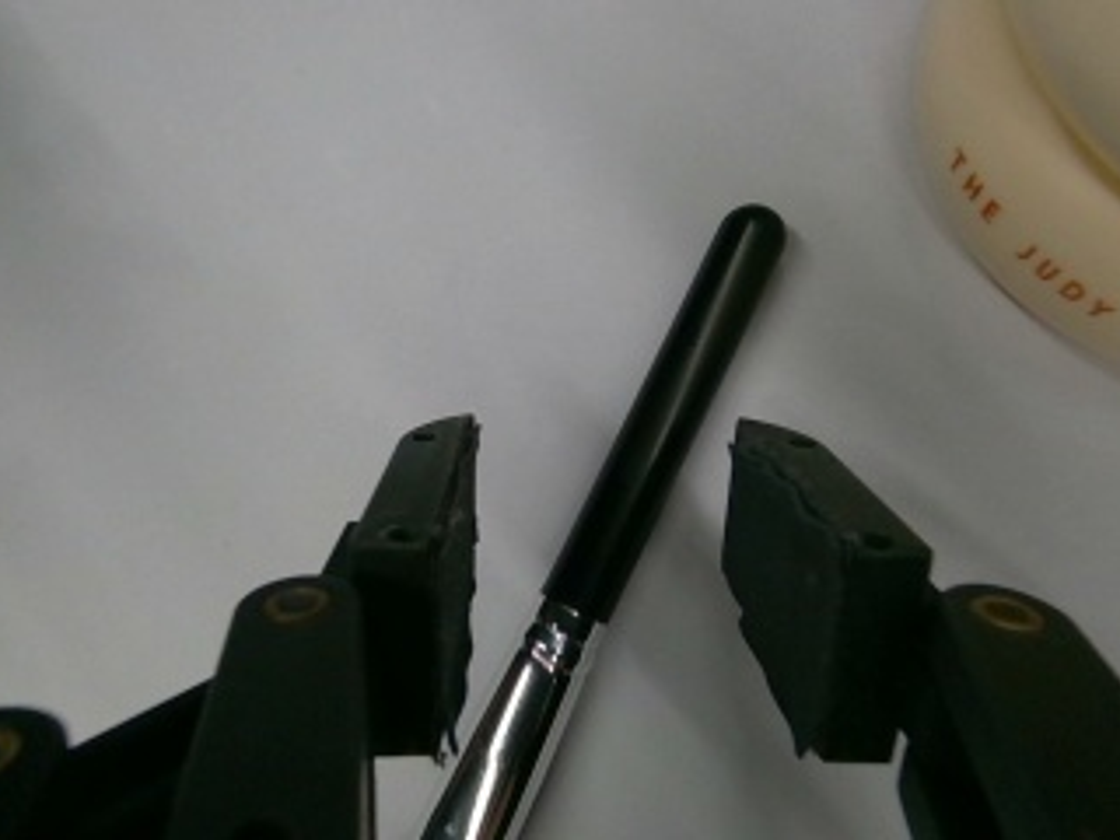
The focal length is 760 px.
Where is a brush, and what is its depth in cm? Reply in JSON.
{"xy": [656, 421], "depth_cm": 12.7}
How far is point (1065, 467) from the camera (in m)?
0.119
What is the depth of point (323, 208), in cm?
15.9
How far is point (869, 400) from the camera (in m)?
0.128
